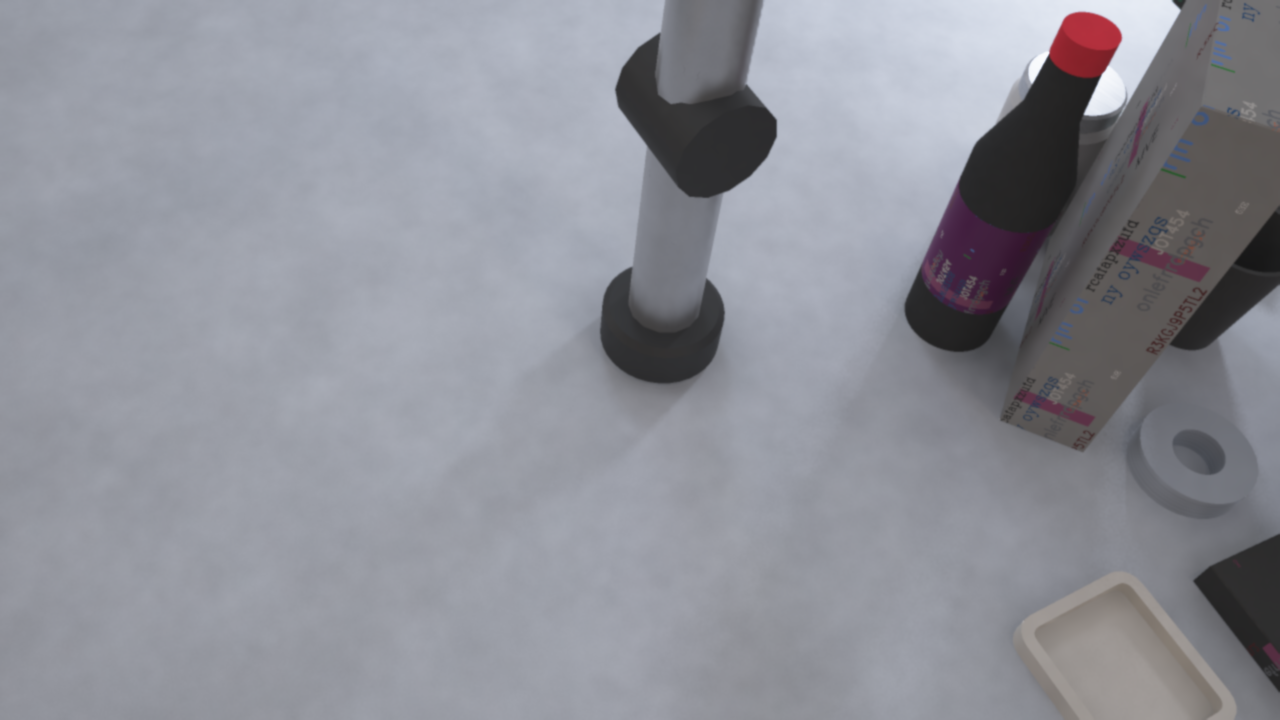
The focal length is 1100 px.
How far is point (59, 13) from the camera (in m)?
0.838
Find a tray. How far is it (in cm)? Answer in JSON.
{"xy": [1119, 657], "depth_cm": 60.0}
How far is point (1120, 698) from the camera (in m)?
0.587
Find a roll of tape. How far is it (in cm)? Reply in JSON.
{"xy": [1179, 480], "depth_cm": 65.1}
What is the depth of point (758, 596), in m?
0.607
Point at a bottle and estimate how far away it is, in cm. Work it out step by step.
Position in the image: (1010, 194)
Edge pixels: (970, 154), (1063, 206)
Size in the image = √((1063 − 970)² + (206 − 154)²) = 107 px
True size ≈ 5.9 cm
Distance = focal length × true size ÷ size in the image = 1100 × 5.9 ÷ 107 = 60.7 cm
